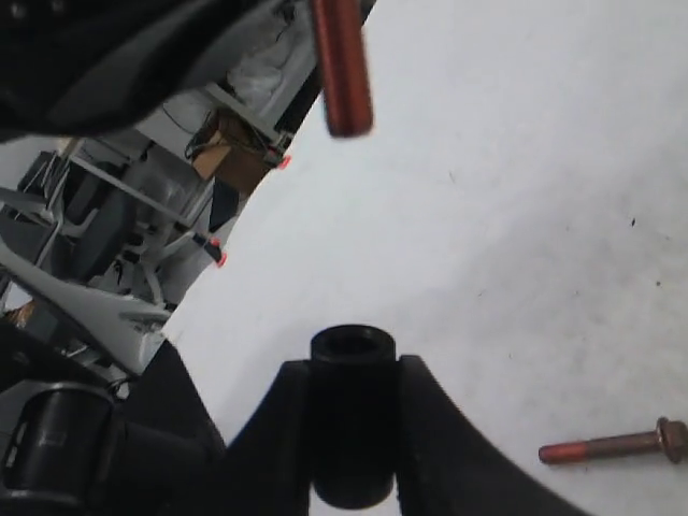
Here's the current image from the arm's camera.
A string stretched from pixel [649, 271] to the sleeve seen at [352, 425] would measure 24.3cm.
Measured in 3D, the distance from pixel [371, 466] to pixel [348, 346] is 2.4cm.
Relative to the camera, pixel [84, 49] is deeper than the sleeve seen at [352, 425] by 3.5cm.
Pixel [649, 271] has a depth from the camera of 28.5cm.
